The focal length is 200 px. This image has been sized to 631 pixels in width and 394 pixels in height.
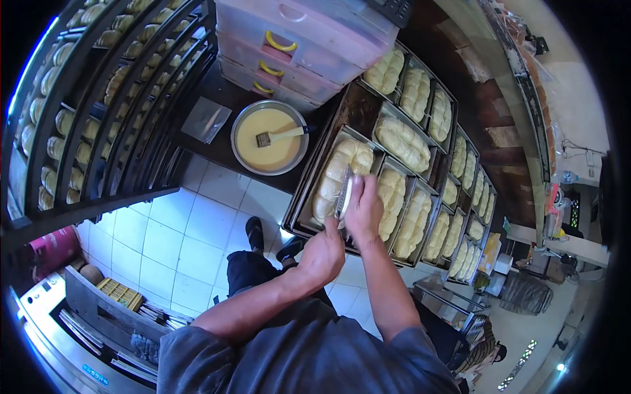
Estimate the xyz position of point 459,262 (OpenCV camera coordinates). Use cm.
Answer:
(83.2, 33.2, 83.4)

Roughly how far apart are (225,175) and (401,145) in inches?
43.20

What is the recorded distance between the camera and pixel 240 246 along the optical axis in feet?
4.380

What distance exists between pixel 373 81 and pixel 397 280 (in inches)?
19.00

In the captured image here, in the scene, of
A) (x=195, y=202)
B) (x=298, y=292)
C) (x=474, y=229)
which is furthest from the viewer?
(x=195, y=202)

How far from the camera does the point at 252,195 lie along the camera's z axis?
4.306 feet

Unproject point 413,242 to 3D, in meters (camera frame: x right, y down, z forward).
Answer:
(0.320, 0.123, 0.540)

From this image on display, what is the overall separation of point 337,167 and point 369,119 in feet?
0.598

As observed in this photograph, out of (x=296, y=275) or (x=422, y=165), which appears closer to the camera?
(x=296, y=275)

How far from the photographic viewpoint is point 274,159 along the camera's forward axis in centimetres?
48.8

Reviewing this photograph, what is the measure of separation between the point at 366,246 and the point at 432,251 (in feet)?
1.911

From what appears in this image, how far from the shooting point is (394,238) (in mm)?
521

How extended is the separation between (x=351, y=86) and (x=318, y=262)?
0.432 m

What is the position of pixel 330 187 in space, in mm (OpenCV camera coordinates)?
(50, -31, 434)

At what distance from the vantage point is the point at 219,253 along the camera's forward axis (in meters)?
1.306

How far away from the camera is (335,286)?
1656 millimetres

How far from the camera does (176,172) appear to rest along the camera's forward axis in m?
1.015

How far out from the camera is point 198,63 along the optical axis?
57.6cm

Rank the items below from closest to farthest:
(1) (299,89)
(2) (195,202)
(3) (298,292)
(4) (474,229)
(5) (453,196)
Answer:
(3) (298,292) → (1) (299,89) → (5) (453,196) → (4) (474,229) → (2) (195,202)

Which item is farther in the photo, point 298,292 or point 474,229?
point 474,229

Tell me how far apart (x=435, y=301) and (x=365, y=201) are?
240.2 centimetres

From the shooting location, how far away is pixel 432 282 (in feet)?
7.299

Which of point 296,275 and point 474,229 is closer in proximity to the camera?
point 296,275
